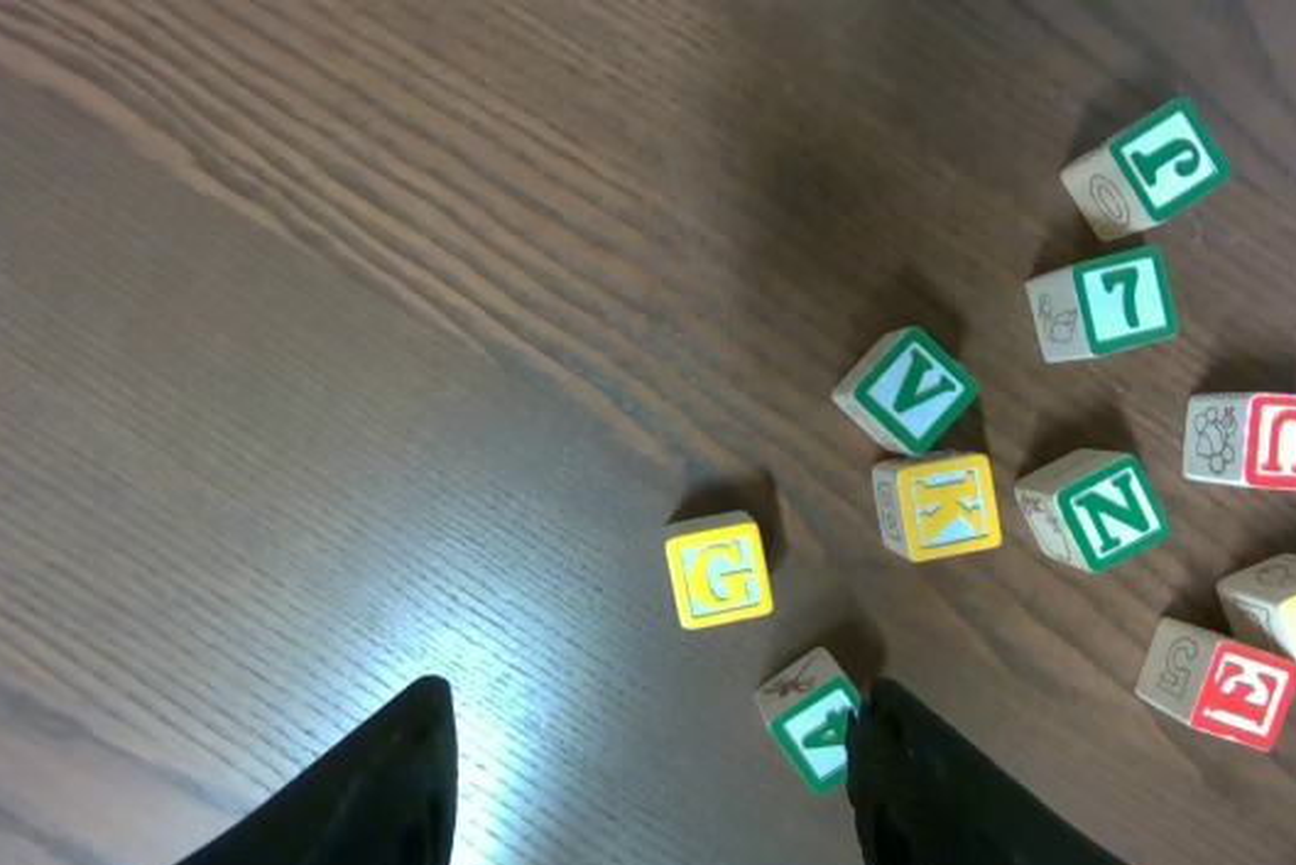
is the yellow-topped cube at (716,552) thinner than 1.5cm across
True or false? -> false
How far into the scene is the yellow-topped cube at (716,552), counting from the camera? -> 25.2cm from the camera.
